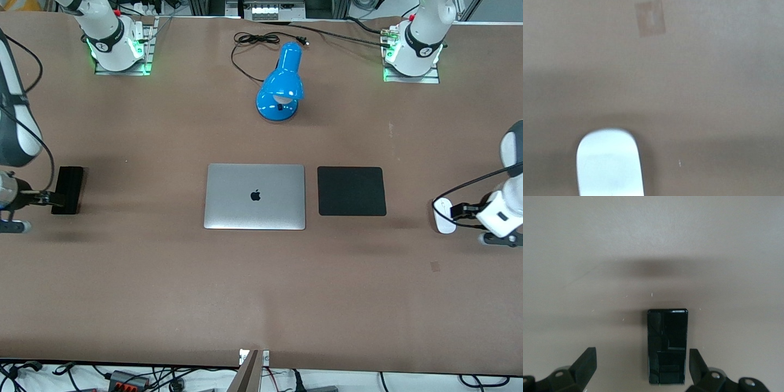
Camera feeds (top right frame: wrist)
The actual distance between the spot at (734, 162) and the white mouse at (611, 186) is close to 11.7 centimeters.
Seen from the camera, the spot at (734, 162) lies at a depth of 29.8 centimeters.
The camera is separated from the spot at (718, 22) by 27.4 centimeters.
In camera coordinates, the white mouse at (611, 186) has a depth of 27.8 centimeters.
